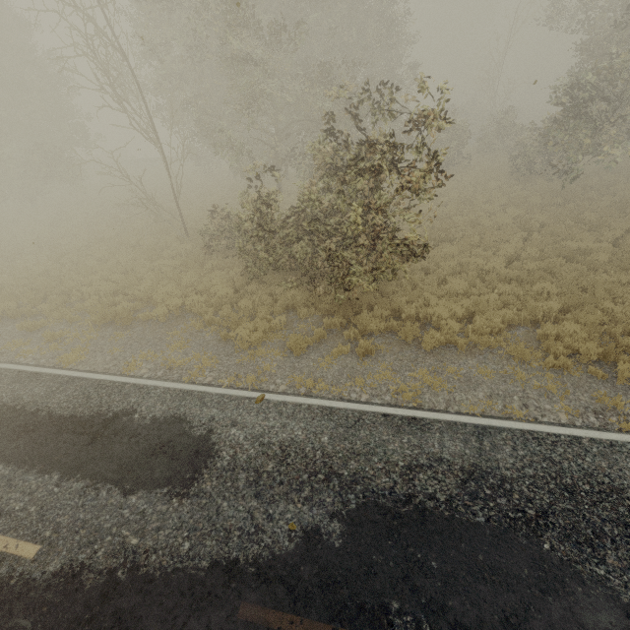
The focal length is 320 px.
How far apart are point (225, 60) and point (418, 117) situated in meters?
11.6

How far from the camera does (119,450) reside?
21.0 ft

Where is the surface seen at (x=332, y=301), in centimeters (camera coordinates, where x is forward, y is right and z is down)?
(1015, 55, -43)

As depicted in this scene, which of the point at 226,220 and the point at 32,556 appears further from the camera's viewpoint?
the point at 226,220

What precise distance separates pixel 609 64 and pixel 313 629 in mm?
20951

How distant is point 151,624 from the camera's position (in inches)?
165

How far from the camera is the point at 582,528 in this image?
4.66 metres

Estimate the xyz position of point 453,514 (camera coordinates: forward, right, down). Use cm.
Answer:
(495, 217, 313)

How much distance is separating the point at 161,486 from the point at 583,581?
21.3 feet

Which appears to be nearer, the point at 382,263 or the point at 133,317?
the point at 382,263

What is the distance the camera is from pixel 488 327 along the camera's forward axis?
855 cm

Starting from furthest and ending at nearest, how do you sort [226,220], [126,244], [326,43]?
[326,43] > [126,244] > [226,220]

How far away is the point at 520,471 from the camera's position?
17.8 ft

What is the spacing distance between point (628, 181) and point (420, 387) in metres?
21.3

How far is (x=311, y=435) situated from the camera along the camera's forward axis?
20.8 feet

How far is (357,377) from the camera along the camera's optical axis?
25.5 ft

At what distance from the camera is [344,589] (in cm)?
430

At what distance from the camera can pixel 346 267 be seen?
868 centimetres

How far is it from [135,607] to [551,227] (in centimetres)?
1659

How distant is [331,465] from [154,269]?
40.4ft

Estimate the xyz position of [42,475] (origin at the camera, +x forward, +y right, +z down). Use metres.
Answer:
(6.07, -5.24, 3.10)

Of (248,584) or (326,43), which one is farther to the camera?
(326,43)

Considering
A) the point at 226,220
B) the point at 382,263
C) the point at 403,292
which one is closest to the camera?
the point at 382,263
